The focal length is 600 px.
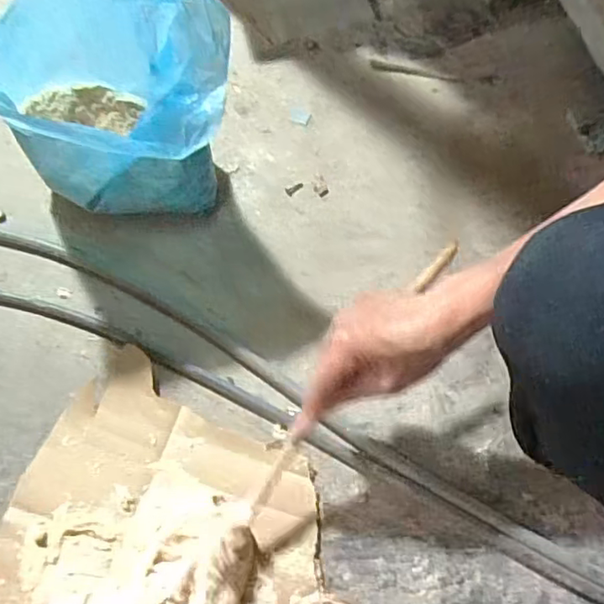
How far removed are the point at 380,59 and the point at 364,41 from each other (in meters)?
0.031

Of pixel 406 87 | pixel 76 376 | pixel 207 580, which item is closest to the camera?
pixel 207 580

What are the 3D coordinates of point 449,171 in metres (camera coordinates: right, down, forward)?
(0.160, -0.141, 0.666)

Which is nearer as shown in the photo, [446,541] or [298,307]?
[446,541]

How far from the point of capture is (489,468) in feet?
1.635

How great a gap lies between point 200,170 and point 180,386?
0.724 ft

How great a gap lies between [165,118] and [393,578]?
1.294 feet

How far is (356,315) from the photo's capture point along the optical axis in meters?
0.419

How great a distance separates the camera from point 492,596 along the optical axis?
0.453 meters

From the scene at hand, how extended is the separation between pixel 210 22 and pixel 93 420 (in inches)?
12.93

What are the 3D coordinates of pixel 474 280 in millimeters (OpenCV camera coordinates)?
(115, -14, 410)

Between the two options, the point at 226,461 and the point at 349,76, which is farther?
the point at 349,76

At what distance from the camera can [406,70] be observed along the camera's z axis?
73.3 centimetres

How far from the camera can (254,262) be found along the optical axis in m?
0.587

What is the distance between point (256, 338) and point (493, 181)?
0.316 m

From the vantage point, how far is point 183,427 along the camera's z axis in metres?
0.500

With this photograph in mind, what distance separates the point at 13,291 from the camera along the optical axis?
553 mm

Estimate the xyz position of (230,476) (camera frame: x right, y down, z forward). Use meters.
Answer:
(-0.058, 0.141, 0.478)

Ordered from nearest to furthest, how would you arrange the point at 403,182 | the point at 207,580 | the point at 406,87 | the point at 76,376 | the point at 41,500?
the point at 207,580 < the point at 41,500 < the point at 76,376 < the point at 403,182 < the point at 406,87

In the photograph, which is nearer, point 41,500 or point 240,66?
point 41,500

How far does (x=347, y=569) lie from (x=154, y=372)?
0.746 feet

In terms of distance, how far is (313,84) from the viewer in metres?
0.694

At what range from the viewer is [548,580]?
1.507 feet
